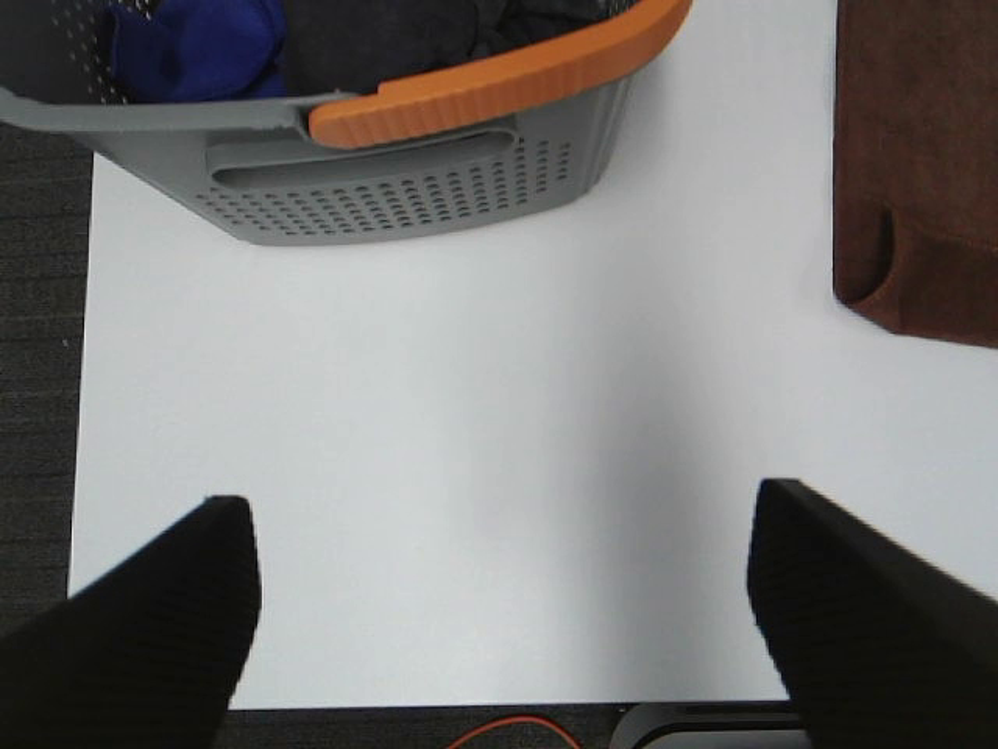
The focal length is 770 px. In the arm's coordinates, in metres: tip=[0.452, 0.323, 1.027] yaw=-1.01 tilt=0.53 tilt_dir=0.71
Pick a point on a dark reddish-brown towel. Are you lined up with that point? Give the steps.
Dark reddish-brown towel: at (916, 108)
Spot straight below the gripper: (530, 486)
Offset right in the picture ≈ 0.216 m
Offset up in the picture ≈ 0.214 m
Picture right, in the arm's axes = (cos(yaw), sin(yaw)) = (cos(-1.01), sin(-1.01)) = (0.532, -0.847)
Picture up, in the arm's axes = (-sin(yaw), cos(yaw)) = (0.847, 0.532)
Move = offset right × picture right + offset up × picture up = 0.216 × (0.532, -0.847) + 0.214 × (0.847, 0.532) = (0.296, -0.069) m
New position = tip + move = (0.452, 0.323) + (0.296, -0.069) = (0.748, 0.254) m
Distance to move = √(0.296² + (-0.069)²) = 0.304 m
Lined up (within 0.02 m)? 0.304 ≥ 0.02, so no
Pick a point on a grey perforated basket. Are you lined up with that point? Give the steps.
Grey perforated basket: at (240, 163)
Spot straight below the gripper: (530, 486)
Offset right in the picture ≈ -0.104 m
Offset up in the picture ≈ 0.120 m
Picture right, in the arm's axes = (cos(yaw), sin(yaw)) = (cos(-1.01), sin(-1.01)) = (0.532, -0.847)
Picture up, in the arm's axes = (-sin(yaw), cos(yaw)) = (0.847, 0.532)
Move = offset right × picture right + offset up × picture up = -0.104 × (0.532, -0.847) + 0.120 × (0.847, 0.532) = (0.046, 0.152) m
New position = tip + move = (0.452, 0.323) + (0.046, 0.152) = (0.498, 0.475) m
Distance to move = √(0.046² + 0.152²) = 0.159 m
Lined up (within 0.02 m)? 0.159 ≥ 0.02, so no
